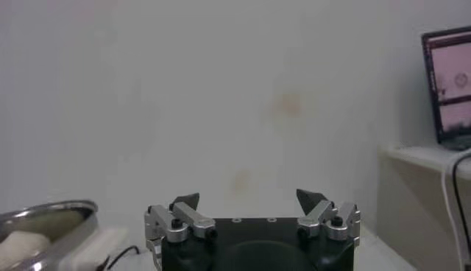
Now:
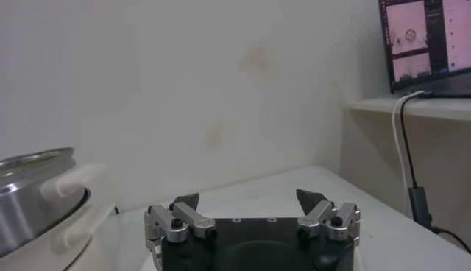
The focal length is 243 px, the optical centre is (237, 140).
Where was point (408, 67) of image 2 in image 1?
[459, 115]
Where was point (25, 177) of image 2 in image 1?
[40, 256]
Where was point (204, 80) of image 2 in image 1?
[231, 124]
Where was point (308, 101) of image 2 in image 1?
[341, 148]
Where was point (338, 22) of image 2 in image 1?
[376, 65]
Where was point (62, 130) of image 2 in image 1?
[91, 170]
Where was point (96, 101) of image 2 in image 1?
[124, 143]
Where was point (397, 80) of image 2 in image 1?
[445, 130]
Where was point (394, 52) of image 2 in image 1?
[441, 99]
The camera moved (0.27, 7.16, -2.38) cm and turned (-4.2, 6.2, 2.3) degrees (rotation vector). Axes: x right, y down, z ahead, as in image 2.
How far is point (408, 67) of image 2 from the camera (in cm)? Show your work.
Same point in image 1: (459, 115)
Lens distortion: small
Without the rotation = (459, 115) rotated by (4.2, -6.2, -2.3) degrees = (416, 92)
Parallax in y = 92 - 67 = 25 px
Pixels from centre = 92 - 140 = -48 px
Depth = (focal length × move down - pixels from centre × move ahead) / parallax = (243 × 7.16 - (-48) × (-2.38)) / 25 = (1739.88 - 114.24) / 25 = 1625.64 / 25 = 65.0 cm
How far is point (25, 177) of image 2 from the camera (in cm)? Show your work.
Same point in image 1: (40, 256)
Lens distortion: small
Without the rotation = (40, 256) rotated by (4.2, -6.2, -2.3) degrees = (5, 254)
Parallax in y = 254 - 177 = 77 px
Pixels from centre = 254 - 140 = 114 px
Depth = (focal length × move down - pixels from centre × move ahead) / parallax = (243 × 7.16 - 114 × (-2.38)) / 77 = (1739.88 - (-271.32)) / 77 = 2011.2 / 77 = 26.1 cm
